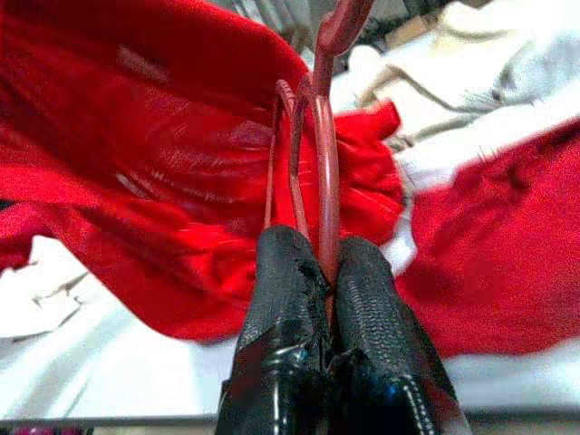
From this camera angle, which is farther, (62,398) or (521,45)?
(62,398)

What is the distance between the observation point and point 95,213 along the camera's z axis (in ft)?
0.615

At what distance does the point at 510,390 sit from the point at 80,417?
0.333 m

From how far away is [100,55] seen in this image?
0.202 m

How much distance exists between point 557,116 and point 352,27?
21.5cm

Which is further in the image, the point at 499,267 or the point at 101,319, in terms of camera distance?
the point at 101,319

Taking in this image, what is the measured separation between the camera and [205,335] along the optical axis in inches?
10.68

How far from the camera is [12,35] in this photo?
184 millimetres

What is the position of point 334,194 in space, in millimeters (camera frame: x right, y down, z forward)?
(11, -6, 89)

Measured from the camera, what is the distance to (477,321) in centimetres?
18.1

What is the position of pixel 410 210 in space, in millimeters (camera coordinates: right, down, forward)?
(97, -5, 292)

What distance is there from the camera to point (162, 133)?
220mm

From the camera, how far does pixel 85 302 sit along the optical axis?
487 millimetres

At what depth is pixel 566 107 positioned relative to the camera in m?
0.228

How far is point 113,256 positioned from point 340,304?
7.54 inches

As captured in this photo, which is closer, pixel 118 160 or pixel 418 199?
pixel 118 160

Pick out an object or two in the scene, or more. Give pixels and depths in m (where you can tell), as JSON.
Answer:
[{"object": "hanger", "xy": [324, 154]}, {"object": "red garment", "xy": [154, 163], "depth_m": 0.221}]

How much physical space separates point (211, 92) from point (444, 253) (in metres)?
0.173
